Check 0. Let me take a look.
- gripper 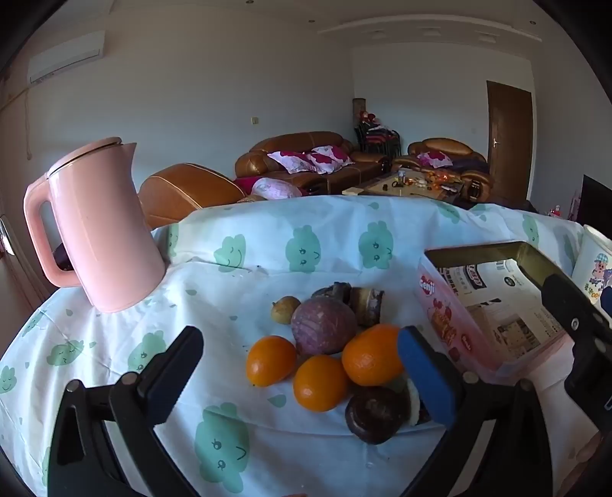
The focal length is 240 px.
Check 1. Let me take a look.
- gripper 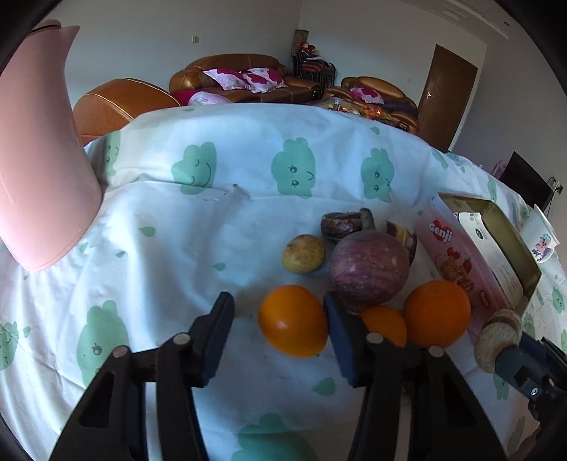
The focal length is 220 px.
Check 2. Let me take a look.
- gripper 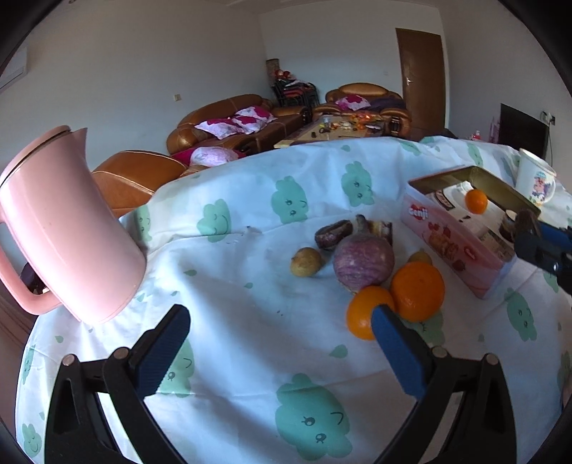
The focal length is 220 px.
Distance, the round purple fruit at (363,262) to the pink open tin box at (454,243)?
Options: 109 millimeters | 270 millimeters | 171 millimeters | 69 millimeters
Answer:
109 millimeters
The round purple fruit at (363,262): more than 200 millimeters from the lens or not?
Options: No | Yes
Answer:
No
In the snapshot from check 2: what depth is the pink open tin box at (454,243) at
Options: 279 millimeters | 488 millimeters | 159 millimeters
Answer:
159 millimeters
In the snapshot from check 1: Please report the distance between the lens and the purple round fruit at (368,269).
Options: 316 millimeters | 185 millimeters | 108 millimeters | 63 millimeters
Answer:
108 millimeters
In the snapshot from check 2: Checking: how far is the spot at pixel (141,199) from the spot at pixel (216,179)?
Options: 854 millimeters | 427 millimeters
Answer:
854 millimeters
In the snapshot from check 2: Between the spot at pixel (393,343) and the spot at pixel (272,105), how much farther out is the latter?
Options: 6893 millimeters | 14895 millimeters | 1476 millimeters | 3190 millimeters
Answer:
3190 millimeters
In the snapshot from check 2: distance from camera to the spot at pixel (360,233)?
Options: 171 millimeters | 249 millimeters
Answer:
171 millimeters
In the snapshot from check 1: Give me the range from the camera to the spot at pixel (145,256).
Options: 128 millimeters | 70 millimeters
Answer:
128 millimeters
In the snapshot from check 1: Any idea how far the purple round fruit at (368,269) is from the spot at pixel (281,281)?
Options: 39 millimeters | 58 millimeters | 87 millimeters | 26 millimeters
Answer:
58 millimeters
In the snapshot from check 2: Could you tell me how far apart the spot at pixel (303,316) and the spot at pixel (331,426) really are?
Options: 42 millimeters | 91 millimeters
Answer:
91 millimeters
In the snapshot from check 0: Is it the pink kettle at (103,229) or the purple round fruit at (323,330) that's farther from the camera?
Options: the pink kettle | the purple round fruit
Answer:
the pink kettle
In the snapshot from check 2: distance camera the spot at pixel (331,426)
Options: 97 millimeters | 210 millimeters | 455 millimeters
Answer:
97 millimeters
